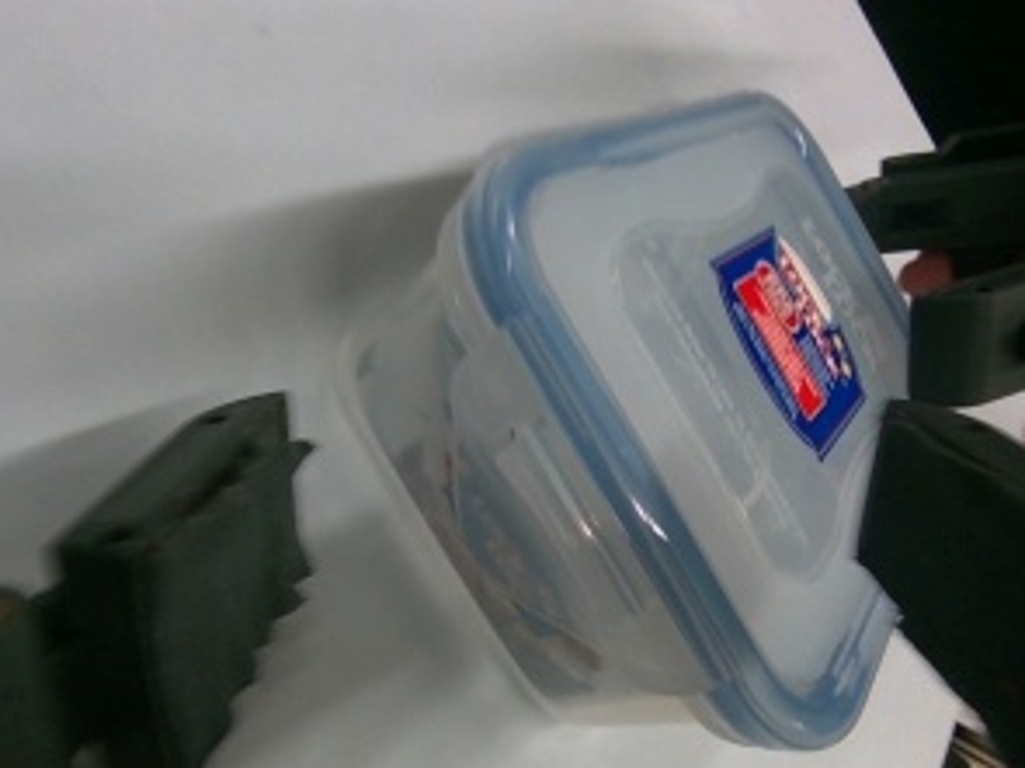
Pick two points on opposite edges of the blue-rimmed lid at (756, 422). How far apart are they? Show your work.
Actual size ≈ 8.4 cm
Edge pixels: (595, 131), (881, 648)
Size in the image = √((881 − 595)² + (648 − 131)²) = 591 px
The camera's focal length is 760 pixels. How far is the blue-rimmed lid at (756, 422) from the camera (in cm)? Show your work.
Distance from the camera = focal length × actual size ÷ size in the image = 760 × 8.4 ÷ 591 = 10.8 cm
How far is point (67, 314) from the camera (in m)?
0.105
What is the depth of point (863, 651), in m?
0.106
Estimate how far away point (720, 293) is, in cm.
11.8
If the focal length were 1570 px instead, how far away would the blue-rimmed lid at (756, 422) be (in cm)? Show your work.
Distance from the camera = focal length × actual size ÷ size in the image = 1570 × 8.4 ÷ 591 = 22.3 cm
